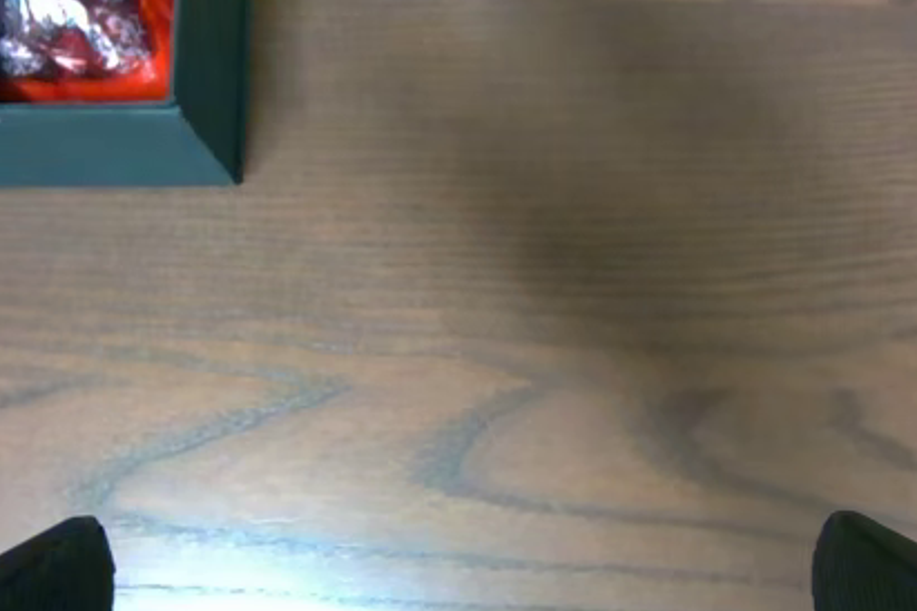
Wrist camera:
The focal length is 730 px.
forward reach from the fingertips to the red pouch seen at 81,27	22.1 cm
fingertip move to the box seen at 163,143	left by 10.5 cm, then up by 1.7 cm, then forward by 18.8 cm
required lateral move for the red pouch seen at 81,27	left
